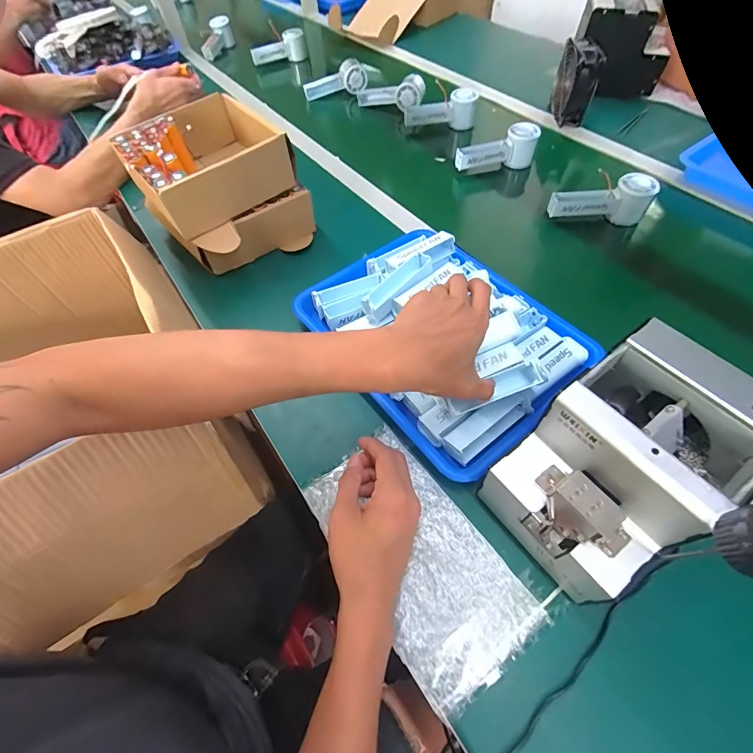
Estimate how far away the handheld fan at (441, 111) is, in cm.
81.7
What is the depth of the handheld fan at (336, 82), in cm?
93.1
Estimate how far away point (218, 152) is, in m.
0.532
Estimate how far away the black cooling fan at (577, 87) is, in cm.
78.2
